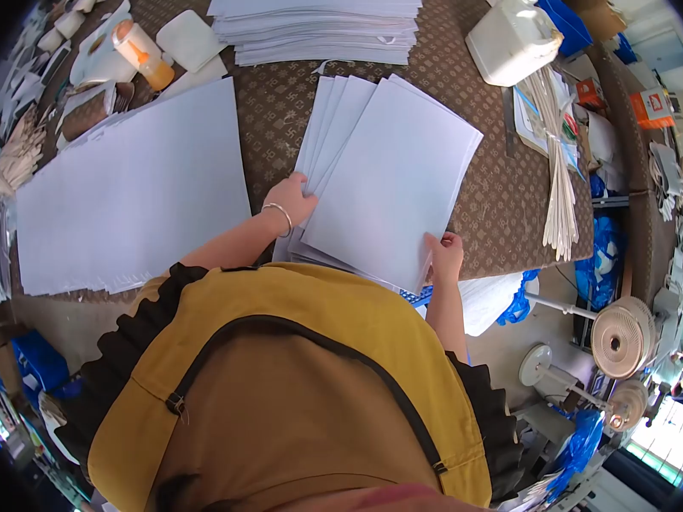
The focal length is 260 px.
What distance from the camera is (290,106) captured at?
1.646 feet

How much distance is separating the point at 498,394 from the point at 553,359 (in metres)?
2.007

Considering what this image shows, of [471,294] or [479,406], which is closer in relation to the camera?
[479,406]

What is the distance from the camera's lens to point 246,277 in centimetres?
23.9

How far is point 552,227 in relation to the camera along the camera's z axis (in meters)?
0.592

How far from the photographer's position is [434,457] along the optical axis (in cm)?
15.4

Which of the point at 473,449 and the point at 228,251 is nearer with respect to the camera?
the point at 473,449

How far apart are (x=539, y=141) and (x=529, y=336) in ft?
4.778

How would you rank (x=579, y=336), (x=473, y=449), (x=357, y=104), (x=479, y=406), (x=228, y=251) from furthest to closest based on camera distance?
1. (x=579, y=336)
2. (x=357, y=104)
3. (x=228, y=251)
4. (x=479, y=406)
5. (x=473, y=449)

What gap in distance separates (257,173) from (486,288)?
109.5 centimetres

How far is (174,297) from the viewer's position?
22.6 centimetres

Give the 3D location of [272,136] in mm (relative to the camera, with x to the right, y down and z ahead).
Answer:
(-149, -253, 503)

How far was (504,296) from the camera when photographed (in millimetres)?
1128

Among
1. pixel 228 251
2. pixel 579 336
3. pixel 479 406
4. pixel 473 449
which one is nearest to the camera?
pixel 473 449

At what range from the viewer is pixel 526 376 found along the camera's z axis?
1.378 m

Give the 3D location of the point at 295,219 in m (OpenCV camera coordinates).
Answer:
(-0.077, -0.060, 0.429)

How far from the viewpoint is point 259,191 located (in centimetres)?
50.9

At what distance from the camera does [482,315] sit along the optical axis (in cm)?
115.2

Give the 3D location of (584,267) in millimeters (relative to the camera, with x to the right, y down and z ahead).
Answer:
(1747, 98, 1280)

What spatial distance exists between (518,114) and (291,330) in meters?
0.805

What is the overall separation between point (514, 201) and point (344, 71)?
54.5 cm

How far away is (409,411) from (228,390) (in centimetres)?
14.2

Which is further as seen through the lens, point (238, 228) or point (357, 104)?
point (357, 104)
